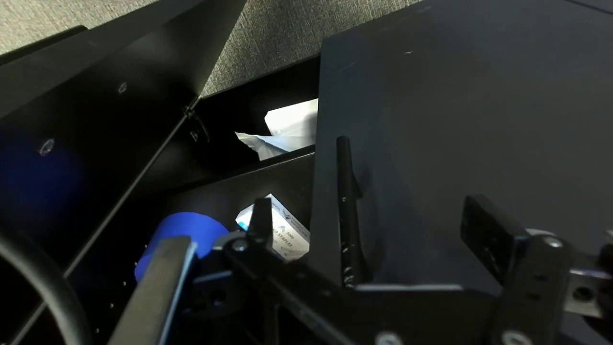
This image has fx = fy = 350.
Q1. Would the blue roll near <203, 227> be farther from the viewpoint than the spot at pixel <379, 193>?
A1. yes

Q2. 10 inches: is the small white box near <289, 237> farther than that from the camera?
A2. yes

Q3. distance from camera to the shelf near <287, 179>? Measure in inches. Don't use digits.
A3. eighteen inches

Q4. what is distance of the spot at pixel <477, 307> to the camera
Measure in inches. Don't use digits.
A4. four inches

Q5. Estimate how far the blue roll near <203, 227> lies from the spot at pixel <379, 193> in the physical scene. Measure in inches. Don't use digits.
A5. eleven inches

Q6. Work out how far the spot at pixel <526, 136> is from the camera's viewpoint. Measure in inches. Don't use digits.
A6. ten inches

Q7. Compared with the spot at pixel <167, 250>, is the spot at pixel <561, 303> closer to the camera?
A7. yes

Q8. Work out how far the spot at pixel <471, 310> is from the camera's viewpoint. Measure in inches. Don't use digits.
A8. three inches

